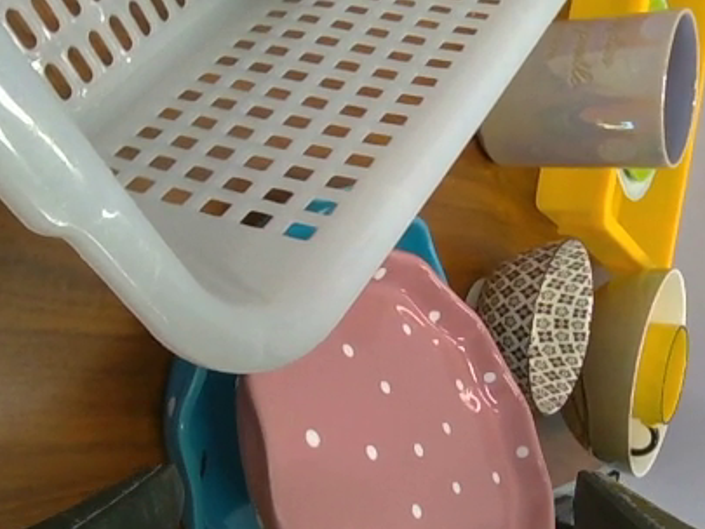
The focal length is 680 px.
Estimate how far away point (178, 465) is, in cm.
25.0
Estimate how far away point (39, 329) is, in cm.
21.2
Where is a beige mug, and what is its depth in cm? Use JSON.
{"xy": [603, 96], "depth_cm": 37.0}
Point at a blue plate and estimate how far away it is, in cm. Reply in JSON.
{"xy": [201, 423], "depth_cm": 25.9}
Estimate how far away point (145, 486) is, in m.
0.123
